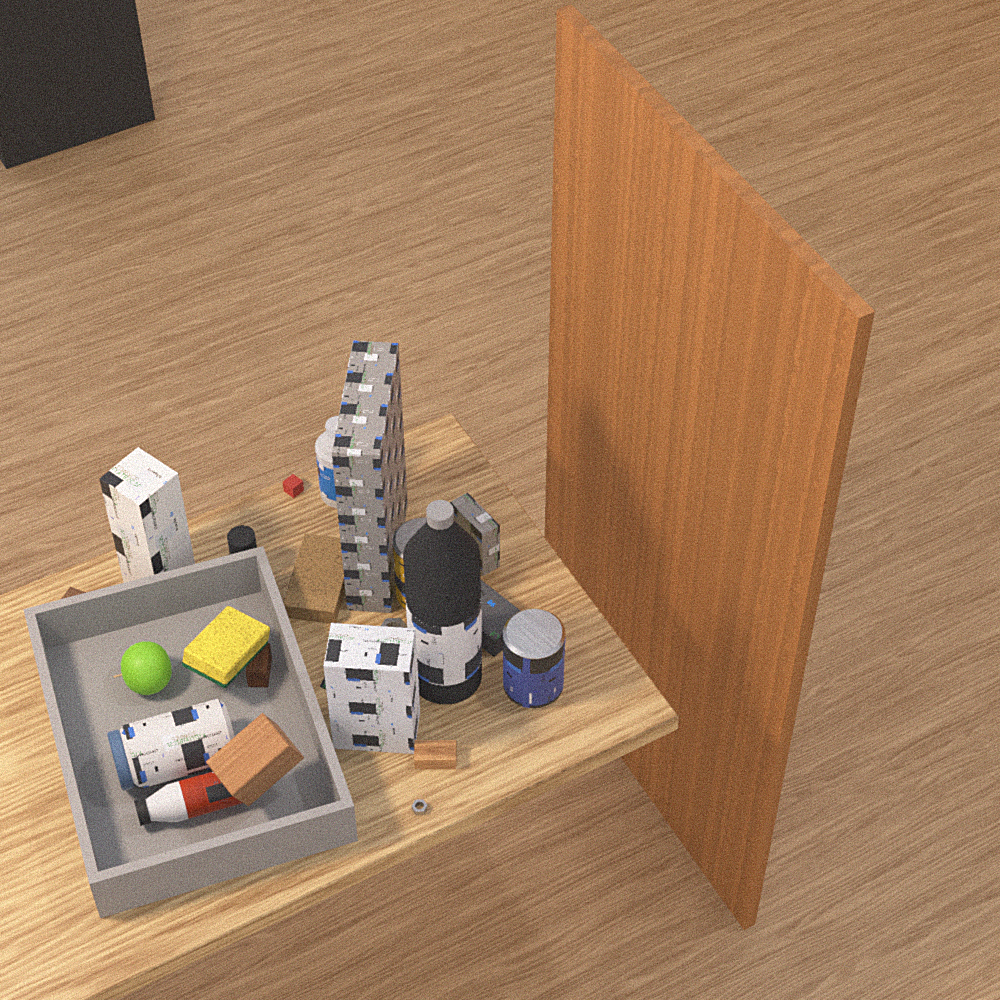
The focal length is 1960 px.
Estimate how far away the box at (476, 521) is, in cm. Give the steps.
Physical size ≈ 10.3 cm
Opposite edges: (463, 495), (498, 566)
Apparent size = √((498 - 463)² + (566 - 495)²) = 79 px
Depth = focal length · physical size / apparent size = 1960 · 10.3 / 79 = 255.5 cm
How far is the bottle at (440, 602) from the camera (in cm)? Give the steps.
Physical size ≈ 8.5 cm
Opposite edges: (406, 604), (480, 600)
Apparent size = √((480 - 406)² + (604 - 600)²) = 74 px
Depth = focal length · physical size / apparent size = 1960 · 8.5 / 74 = 225.1 cm
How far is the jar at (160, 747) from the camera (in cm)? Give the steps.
Physical size ≈ 13.9 cm
Opposite edges: (114, 761), (232, 728)
Apparent size = √((232 - 114)² + (761 - 728)²) = 123 px
Depth = focal length · physical size / apparent size = 1960 · 13.9 / 123 = 221.5 cm
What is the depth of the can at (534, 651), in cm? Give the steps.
Physical size ≈ 12.5 cm
Opposite edges: (534, 609), (534, 708)
Apparent size = 708 - 609 = 99 px
Depth = focal length · physical size / apparent size = 1960 · 12.5 / 99 = 247.5 cm
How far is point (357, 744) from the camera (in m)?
2.33
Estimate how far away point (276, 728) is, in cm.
221.4
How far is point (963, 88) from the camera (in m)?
4.23
